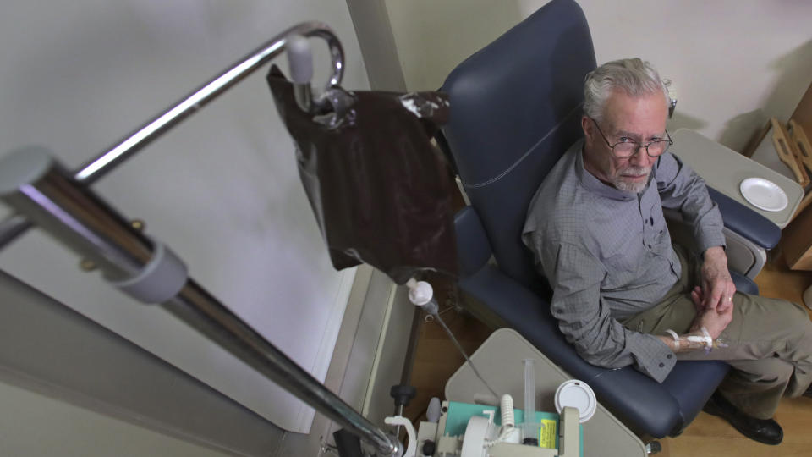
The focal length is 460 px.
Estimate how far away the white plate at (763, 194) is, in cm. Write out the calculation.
Opposite edges: (739, 183), (788, 205)
Real size ≈ 16.4 cm
Apparent size = √((788 - 739)² + (205 - 183)²) = 54 px
Distance = focal length × real size / apparent size = 460 × 16.4 / 54 = 139.7 cm
